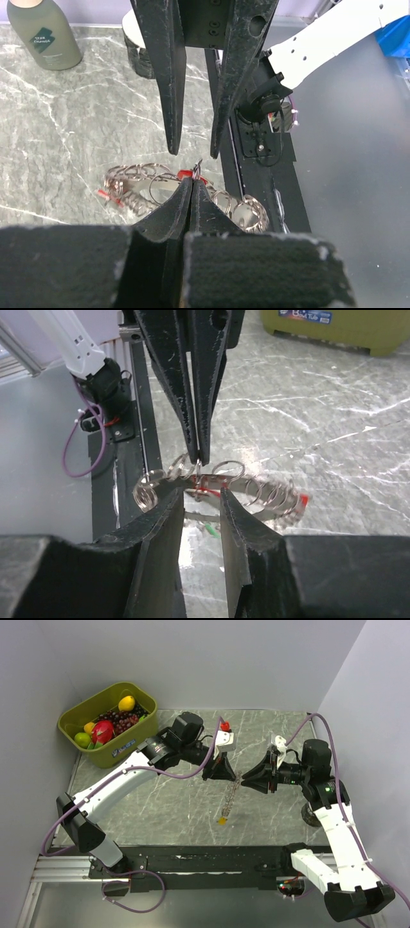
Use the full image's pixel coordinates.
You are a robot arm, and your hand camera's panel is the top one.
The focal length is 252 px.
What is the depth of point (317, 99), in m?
0.58
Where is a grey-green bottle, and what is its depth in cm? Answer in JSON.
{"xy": [48, 35], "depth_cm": 42.5}
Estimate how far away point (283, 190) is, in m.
0.49
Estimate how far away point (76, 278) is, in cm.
3.0
